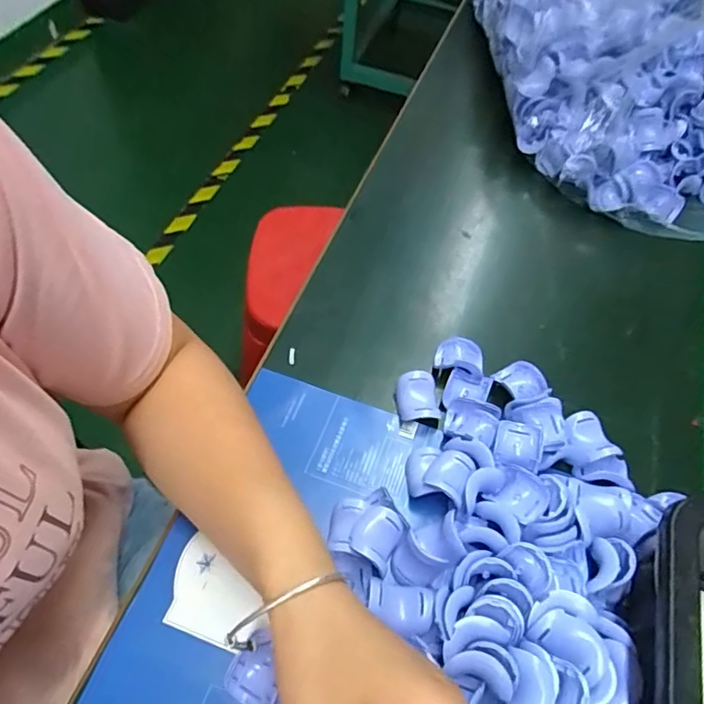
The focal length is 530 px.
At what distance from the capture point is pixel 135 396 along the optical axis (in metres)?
0.33

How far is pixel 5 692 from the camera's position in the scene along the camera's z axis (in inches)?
12.17

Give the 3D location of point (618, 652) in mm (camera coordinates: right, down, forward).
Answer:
(148, 167, 287)

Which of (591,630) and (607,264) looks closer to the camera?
(591,630)

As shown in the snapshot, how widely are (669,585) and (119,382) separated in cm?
31.1

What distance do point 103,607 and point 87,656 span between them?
3.3 cm

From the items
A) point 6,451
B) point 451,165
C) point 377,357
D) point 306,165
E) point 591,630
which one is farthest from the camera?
point 306,165

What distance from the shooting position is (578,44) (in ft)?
1.82

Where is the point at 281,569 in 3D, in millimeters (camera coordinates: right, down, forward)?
(-34, 103, 243)

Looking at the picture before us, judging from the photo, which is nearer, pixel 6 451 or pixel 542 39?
pixel 6 451

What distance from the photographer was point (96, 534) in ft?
1.28

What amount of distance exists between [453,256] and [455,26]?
18.16 inches

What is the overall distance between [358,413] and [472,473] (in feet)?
0.31

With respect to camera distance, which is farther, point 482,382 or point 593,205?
point 593,205

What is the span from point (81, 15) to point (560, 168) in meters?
2.34

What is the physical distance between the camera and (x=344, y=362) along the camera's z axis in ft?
1.39

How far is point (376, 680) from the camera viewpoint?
203 millimetres

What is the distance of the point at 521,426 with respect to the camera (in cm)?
37.7

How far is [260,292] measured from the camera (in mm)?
816

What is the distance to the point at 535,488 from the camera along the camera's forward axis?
0.35 m

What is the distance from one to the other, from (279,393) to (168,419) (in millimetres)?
100

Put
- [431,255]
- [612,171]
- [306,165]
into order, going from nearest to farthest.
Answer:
[431,255]
[612,171]
[306,165]

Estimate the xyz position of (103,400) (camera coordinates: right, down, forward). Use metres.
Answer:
(-0.150, 0.031, 0.316)
